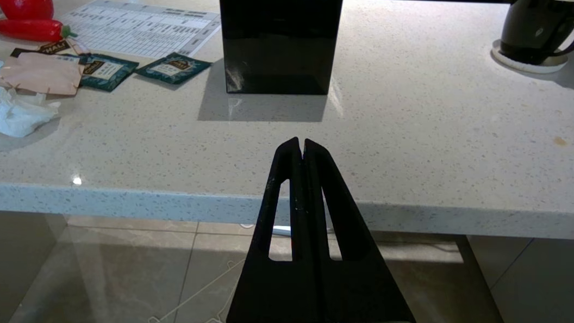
(1) Tell me how far into the scene the point at (281, 250) sits, measured from the camera. Roughly is fine.
Solution: 125 cm
(2) Tell me how far into the scene the point at (85, 96) sits, measured from the camera. Roughly is fine.
Solution: 45 cm
(3) Tell me how far into the scene the point at (146, 196) sits, measured from the camera. Roughly is fine.
Solution: 33 cm
